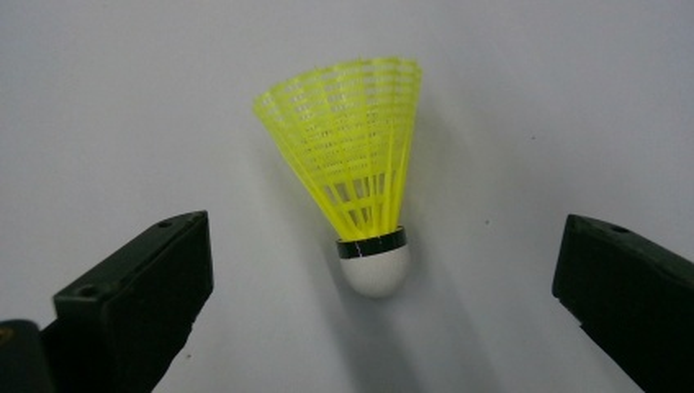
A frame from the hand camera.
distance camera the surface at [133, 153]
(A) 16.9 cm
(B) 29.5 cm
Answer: (A) 16.9 cm
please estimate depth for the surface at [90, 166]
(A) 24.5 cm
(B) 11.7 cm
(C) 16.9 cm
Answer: (C) 16.9 cm
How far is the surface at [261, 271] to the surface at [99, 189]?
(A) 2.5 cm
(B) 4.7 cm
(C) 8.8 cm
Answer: (C) 8.8 cm
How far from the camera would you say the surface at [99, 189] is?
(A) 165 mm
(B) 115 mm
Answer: (A) 165 mm
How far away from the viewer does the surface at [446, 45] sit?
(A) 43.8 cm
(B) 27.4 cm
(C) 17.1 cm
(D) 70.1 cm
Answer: (C) 17.1 cm
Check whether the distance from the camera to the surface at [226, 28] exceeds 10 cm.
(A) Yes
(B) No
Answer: (A) Yes
